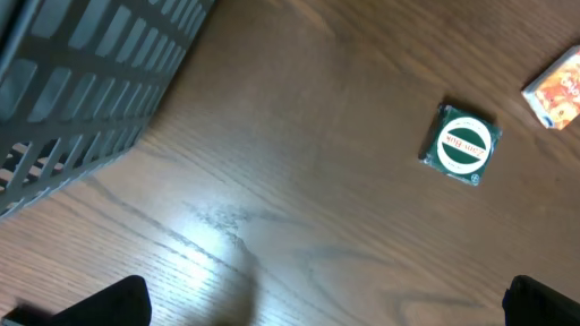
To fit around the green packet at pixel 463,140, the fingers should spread 62 mm.
